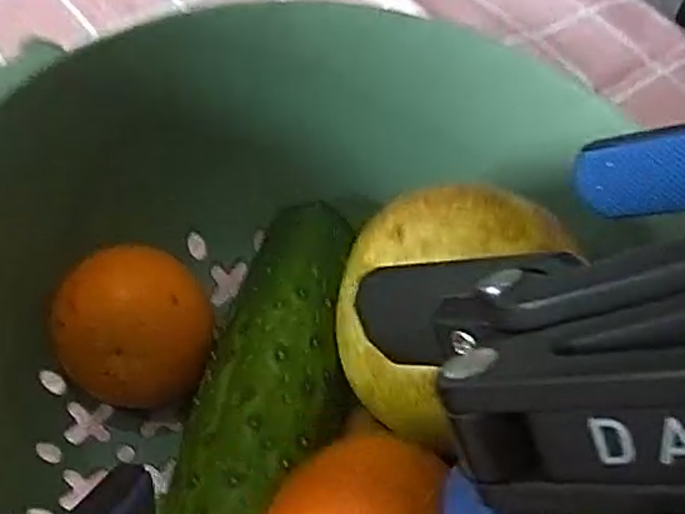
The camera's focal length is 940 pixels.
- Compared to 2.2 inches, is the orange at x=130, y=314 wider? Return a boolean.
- false
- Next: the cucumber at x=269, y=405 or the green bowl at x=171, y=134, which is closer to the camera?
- the cucumber
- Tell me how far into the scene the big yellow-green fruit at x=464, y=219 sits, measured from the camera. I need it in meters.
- 0.207 meters
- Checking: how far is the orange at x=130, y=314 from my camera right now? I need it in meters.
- 0.236 meters
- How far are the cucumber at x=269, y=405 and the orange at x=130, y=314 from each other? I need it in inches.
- 1.7 inches
